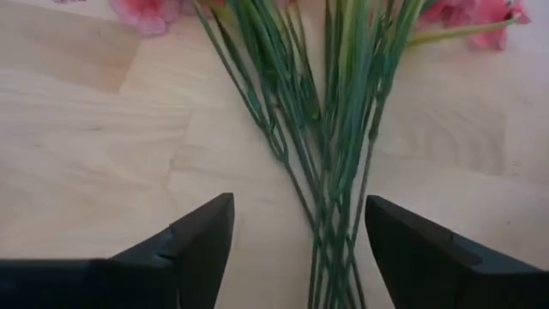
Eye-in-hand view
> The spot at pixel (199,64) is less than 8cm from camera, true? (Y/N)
N
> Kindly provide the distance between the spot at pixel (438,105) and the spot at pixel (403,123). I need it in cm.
approximately 3cm
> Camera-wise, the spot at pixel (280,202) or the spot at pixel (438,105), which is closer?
the spot at pixel (280,202)
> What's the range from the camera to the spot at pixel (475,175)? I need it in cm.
approximately 16cm
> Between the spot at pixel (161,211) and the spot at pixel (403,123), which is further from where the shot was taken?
the spot at pixel (403,123)
